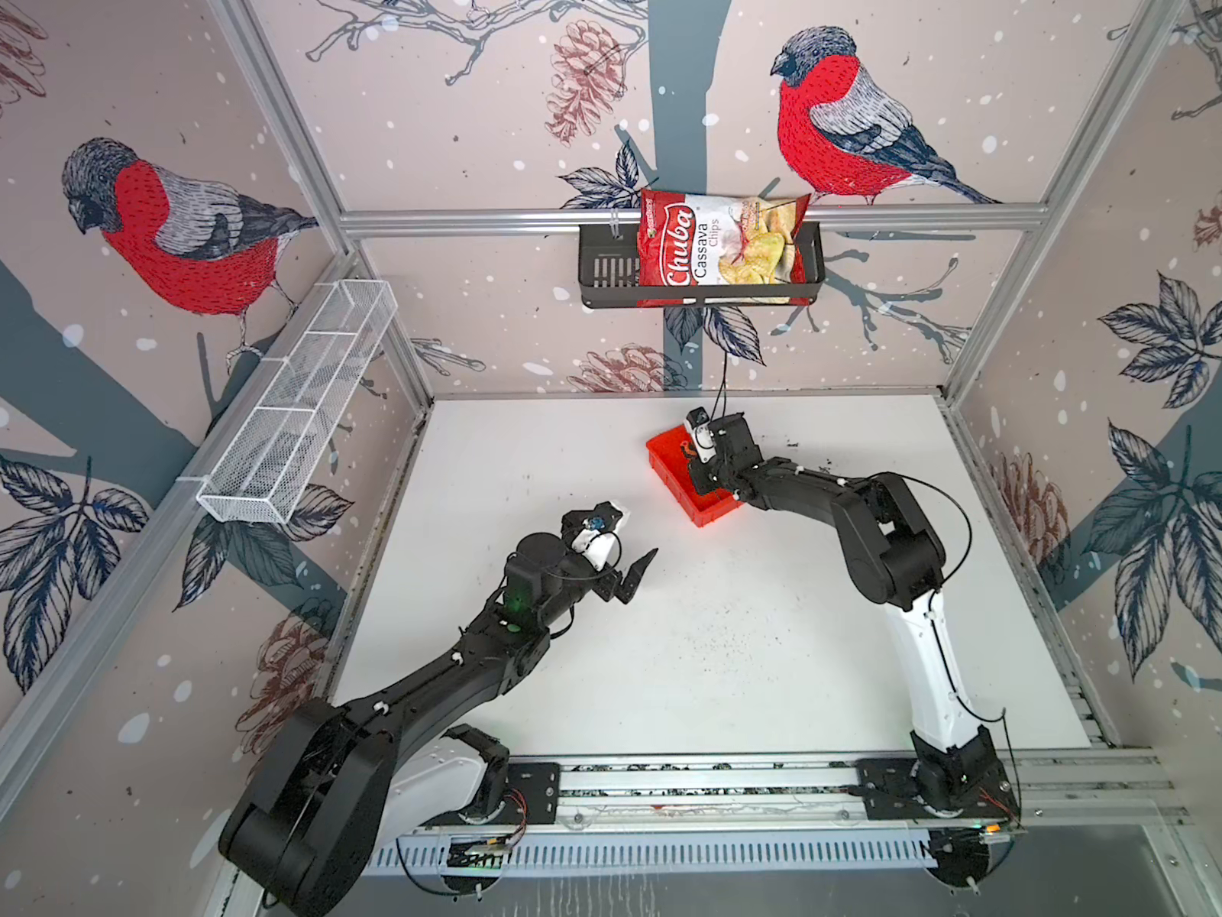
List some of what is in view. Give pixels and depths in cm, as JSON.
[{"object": "red cassava chips bag", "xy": [686, 238], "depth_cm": 89.1}]
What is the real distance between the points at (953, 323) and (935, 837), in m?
0.904
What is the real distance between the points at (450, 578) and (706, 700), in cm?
47.6
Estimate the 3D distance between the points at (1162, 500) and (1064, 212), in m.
0.491
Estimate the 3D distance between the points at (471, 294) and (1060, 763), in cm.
122.5
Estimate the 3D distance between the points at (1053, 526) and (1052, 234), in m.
0.505
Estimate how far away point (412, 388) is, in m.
1.217
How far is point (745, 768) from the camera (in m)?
0.778
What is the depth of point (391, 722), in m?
0.464
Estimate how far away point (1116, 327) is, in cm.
81.3
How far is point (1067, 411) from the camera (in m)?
0.921
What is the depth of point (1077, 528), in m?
0.907
